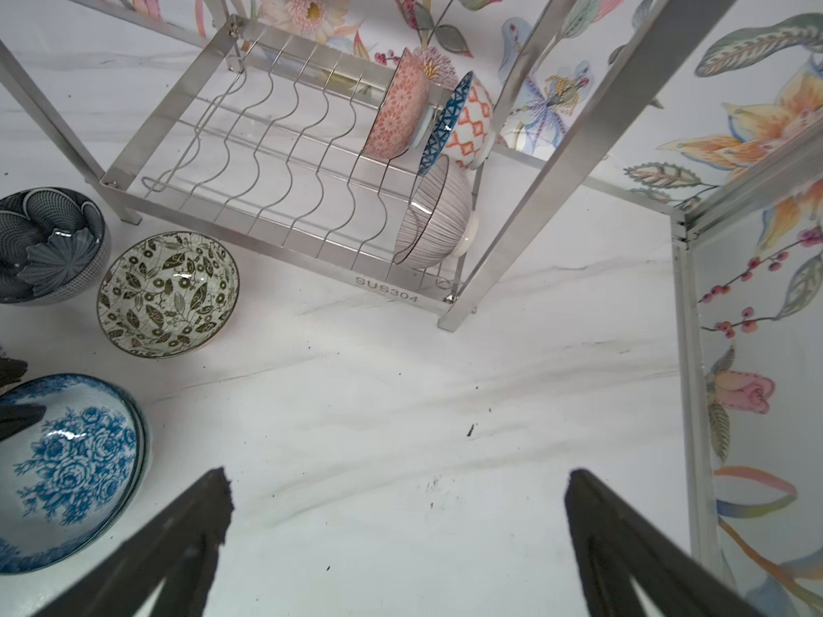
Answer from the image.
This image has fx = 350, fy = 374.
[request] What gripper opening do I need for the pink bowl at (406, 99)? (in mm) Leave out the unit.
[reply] 43
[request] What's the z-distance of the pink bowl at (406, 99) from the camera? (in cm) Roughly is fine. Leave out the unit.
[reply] 36
